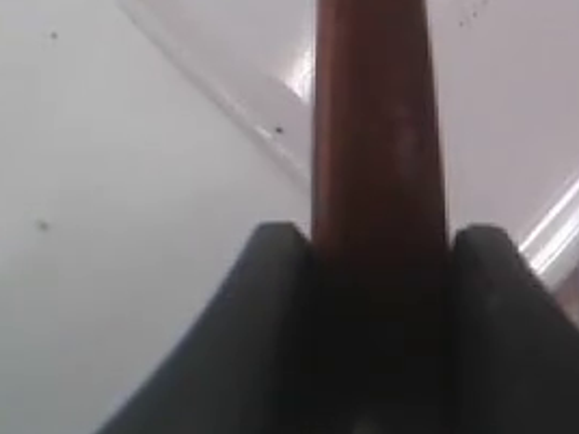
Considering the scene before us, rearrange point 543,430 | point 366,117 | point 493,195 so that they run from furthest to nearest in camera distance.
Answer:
point 493,195 > point 366,117 > point 543,430

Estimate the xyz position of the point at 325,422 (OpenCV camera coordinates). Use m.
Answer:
(0.004, 0.021, 0.114)

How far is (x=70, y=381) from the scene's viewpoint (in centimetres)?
36.4

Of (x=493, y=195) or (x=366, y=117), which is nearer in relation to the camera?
(x=366, y=117)

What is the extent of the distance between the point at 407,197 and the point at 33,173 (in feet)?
0.953

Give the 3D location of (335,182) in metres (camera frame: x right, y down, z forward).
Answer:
(0.005, -0.004, 0.115)

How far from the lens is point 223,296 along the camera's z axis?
0.360ft

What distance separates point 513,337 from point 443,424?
1.8 centimetres

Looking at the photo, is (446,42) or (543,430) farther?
(446,42)

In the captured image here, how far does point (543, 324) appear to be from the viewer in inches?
3.99

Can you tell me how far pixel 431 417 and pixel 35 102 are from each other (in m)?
0.304

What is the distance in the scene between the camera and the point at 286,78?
36.1 centimetres

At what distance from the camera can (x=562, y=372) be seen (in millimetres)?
93

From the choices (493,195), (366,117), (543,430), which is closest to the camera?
(543,430)

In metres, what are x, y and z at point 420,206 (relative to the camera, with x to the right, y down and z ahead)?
(0.014, -0.001, 0.114)

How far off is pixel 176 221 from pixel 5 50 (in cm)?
9.9

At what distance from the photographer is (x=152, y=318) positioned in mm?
360

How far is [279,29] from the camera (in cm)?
36.6

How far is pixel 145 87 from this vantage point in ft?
1.240

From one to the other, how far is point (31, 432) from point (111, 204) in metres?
0.076

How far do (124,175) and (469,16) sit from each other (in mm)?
131

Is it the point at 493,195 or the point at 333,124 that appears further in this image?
the point at 493,195

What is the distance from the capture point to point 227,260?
0.356 metres
